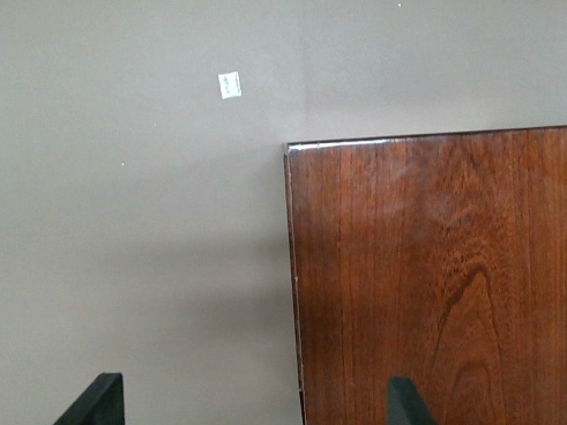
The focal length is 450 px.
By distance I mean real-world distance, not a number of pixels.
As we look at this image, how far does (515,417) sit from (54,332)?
55.0 cm

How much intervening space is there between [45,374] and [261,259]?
0.334 meters

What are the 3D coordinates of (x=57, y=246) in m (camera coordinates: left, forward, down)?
(0.292, 0.573, 0.044)

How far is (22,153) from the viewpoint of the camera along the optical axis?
554 mm

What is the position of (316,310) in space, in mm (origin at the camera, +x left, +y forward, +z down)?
(-28, 378, 83)

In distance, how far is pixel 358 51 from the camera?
21.71 inches

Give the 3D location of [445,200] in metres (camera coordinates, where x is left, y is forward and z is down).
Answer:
(-0.134, 0.369, -0.010)

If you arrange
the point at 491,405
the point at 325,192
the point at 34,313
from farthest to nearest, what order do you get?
1. the point at 34,313
2. the point at 491,405
3. the point at 325,192

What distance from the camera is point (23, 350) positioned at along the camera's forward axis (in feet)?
1.943

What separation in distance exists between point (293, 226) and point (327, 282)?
0.181ft

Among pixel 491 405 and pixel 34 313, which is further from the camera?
pixel 34 313

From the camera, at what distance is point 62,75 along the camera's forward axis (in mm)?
543

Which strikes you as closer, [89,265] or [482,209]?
[482,209]

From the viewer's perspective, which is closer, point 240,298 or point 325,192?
point 325,192

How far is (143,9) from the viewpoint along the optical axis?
1.755ft

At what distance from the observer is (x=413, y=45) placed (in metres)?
0.553

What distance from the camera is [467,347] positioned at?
0.390 meters

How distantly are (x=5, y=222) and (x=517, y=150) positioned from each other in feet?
1.923

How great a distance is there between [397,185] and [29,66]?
464mm

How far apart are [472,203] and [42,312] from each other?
0.540 m

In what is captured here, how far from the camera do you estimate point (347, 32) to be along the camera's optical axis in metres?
0.548

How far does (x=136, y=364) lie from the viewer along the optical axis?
0.600 meters

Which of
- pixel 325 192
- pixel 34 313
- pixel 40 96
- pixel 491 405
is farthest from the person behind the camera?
pixel 34 313
